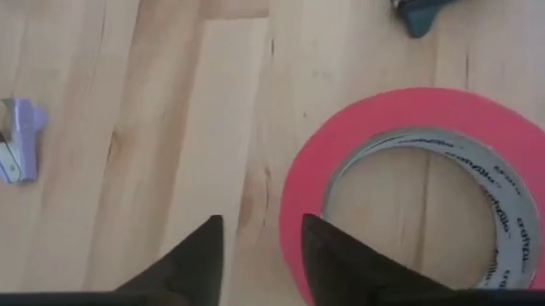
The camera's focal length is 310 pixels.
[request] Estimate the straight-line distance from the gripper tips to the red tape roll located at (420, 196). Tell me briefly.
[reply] About 9cm straight-line.
